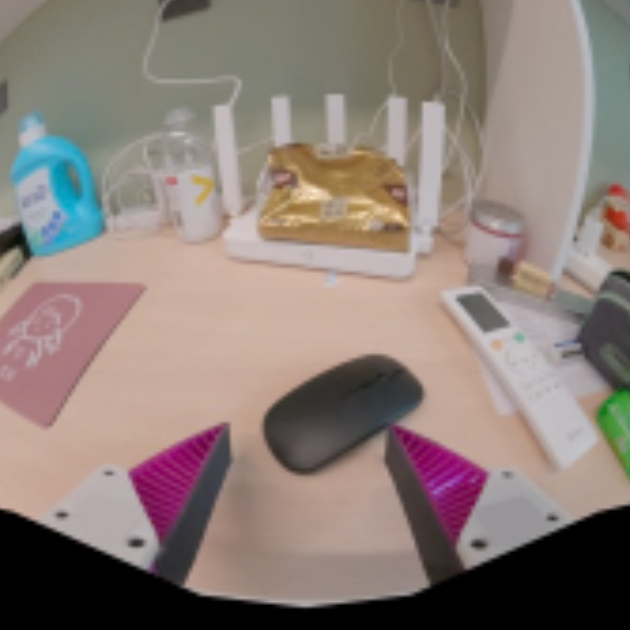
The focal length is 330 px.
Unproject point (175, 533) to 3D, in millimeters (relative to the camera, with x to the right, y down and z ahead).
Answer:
(-40, 65, 74)

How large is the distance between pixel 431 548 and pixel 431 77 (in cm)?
53.6

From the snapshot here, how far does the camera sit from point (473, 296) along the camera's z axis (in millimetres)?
282

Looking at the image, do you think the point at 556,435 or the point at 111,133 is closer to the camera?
the point at 556,435

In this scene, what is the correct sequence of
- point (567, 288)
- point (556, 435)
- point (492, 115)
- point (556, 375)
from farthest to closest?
1. point (492, 115)
2. point (567, 288)
3. point (556, 375)
4. point (556, 435)

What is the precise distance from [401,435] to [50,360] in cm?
33.4

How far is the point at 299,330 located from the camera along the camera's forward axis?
11.33 inches

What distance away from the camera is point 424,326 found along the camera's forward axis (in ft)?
0.935

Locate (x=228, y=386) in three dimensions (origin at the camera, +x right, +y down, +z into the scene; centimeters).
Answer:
(-6.6, 5.5, 24.1)

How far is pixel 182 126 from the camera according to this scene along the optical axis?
334 millimetres

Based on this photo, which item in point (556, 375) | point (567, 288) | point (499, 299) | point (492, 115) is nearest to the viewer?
point (556, 375)

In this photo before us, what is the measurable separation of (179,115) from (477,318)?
0.401 m

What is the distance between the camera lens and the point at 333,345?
27.2 centimetres

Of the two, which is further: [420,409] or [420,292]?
[420,292]

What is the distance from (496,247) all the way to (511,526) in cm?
31.5

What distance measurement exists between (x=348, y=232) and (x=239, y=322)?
135mm

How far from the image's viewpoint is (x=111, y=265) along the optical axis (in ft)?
1.314

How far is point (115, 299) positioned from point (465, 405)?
37.1 centimetres

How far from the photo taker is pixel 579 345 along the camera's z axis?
0.756 feet

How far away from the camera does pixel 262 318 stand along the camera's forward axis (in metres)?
0.301

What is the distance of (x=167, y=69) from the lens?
37.6cm

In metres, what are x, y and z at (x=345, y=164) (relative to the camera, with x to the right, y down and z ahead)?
(0.031, -0.150, 0.304)

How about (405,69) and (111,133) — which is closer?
(405,69)
